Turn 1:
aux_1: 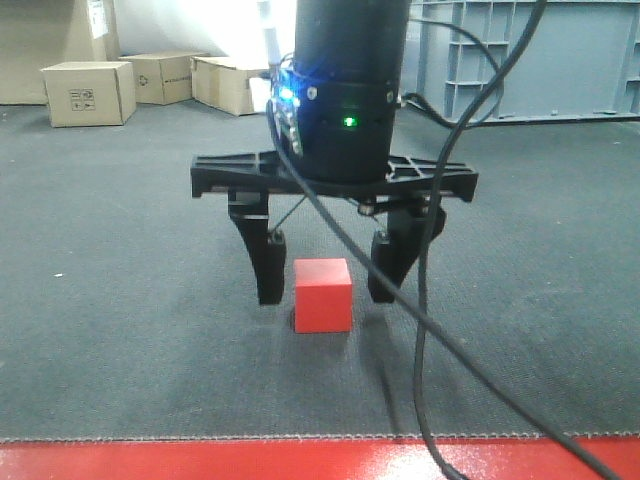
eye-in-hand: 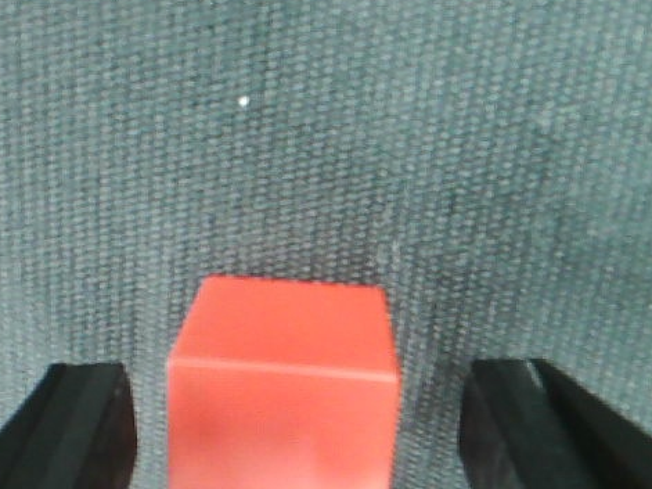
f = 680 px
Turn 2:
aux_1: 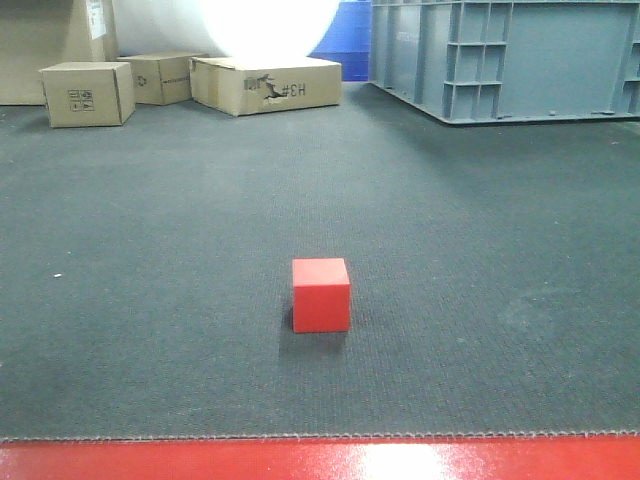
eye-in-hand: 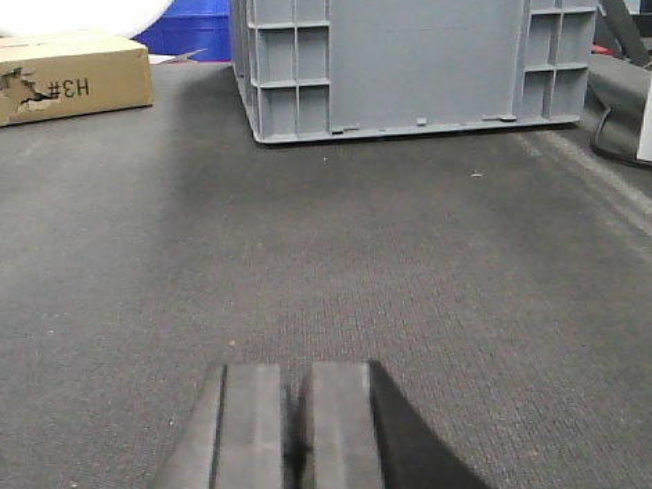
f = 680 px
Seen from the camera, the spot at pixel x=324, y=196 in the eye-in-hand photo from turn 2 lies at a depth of 64.5 cm.
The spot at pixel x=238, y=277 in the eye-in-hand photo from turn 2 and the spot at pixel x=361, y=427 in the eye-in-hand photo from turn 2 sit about 40.6 cm from each other.
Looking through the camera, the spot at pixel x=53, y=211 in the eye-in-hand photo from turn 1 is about 12.2 cm away.
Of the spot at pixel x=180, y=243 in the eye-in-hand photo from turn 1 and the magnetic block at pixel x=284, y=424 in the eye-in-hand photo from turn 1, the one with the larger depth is the spot at pixel x=180, y=243 in the eye-in-hand photo from turn 1.
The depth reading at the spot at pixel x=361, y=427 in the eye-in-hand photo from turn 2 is 9.2 cm.
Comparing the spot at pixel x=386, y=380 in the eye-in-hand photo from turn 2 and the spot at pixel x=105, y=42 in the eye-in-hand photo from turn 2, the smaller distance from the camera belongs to the spot at pixel x=386, y=380 in the eye-in-hand photo from turn 2.
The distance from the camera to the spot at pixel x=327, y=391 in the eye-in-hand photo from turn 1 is 9.8 cm.
